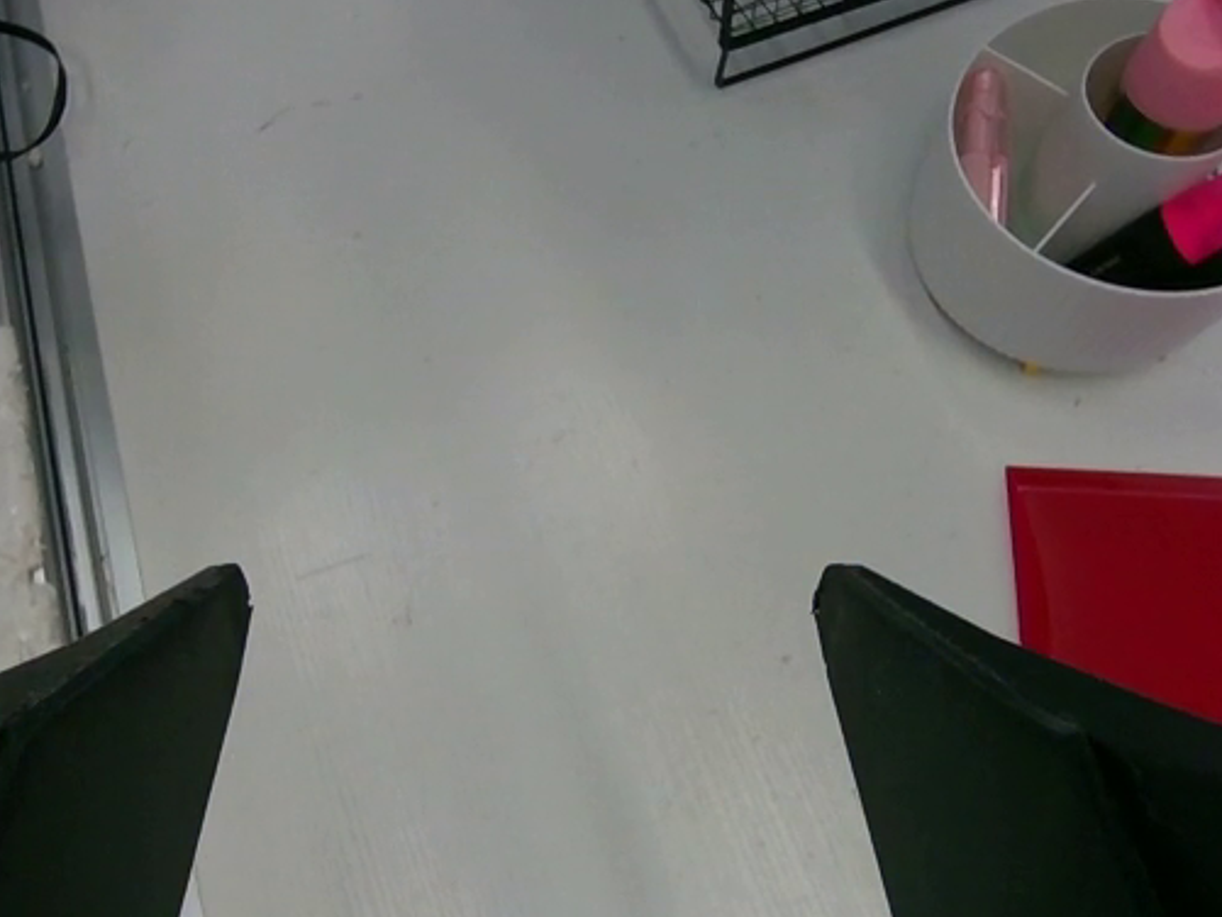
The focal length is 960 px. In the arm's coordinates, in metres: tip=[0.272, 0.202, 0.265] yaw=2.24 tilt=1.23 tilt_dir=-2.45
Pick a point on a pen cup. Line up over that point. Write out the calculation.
Pen cup: pixel (1052, 318)
Going straight down, the gripper lands at: (587, 741)
Error right in the image ≈ 0.198 m
Error up in the image ≈ 0.157 m
Image right, in the arm's axes = (cos(yaw), sin(yaw)) = (cos(2.24), sin(2.24)) = (-0.620, 0.784)
Image up, in the arm's axes = (-sin(yaw), cos(yaw)) = (-0.784, -0.620)
Move = error right × image right + error up × image up = 0.198 × (-0.620, 0.784) + 0.157 × (-0.784, -0.620) = (-0.246, 0.058) m
New position = tip + move = (0.272, 0.202) + (-0.246, 0.058) = (0.026, 0.260) m
Distance to move = √((-0.246)² + 0.058²) = 0.253 m
Lined up before the move (within 0.02 m)? 0.253 ≥ 0.02, so no
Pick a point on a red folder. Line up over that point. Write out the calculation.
Red folder: pixel (1159, 581)
Going straight down, the gripper lands at: (587, 741)
Error right in the image ≈ 0.247 m
Error up in the image ≈ 0.059 m
Image right, in the arm's axes = (cos(yaw), sin(yaw)) = (cos(2.24), sin(2.24)) = (-0.620, 0.784)
Image up, in the arm's axes = (-sin(yaw), cos(yaw)) = (-0.784, -0.620)
Move = error right × image right + error up × image up = 0.247 × (-0.620, 0.784) + 0.059 × (-0.784, -0.620) = (-0.199, 0.157) m
New position = tip + move = (0.272, 0.202) + (-0.199, 0.157) = (0.073, 0.359) m
Distance to move = √((-0.199)² + 0.157²) = 0.253 m
Lined up before the move (within 0.02 m)? 0.253 ≥ 0.02, so no
